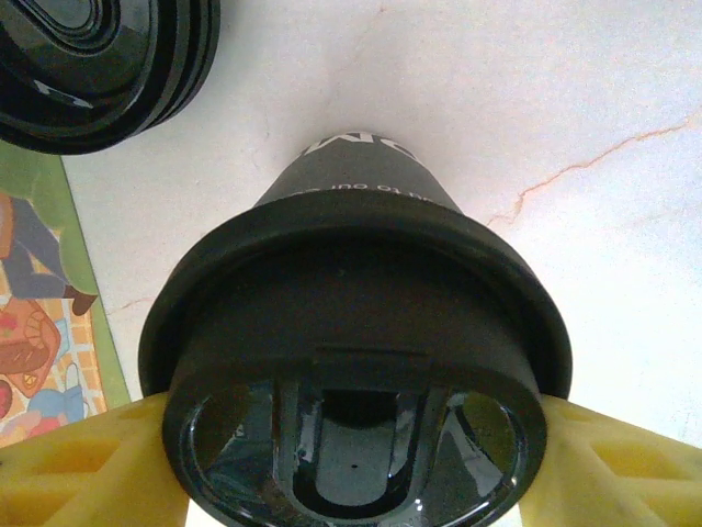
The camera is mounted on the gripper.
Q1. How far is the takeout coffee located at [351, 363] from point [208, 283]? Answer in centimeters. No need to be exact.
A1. 3

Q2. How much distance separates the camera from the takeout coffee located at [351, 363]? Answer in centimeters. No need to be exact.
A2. 6

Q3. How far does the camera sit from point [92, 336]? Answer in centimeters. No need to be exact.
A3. 21

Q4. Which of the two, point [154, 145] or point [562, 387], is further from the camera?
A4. point [154, 145]

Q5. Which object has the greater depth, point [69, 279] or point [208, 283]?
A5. point [69, 279]

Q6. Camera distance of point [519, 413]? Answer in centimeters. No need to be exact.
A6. 7

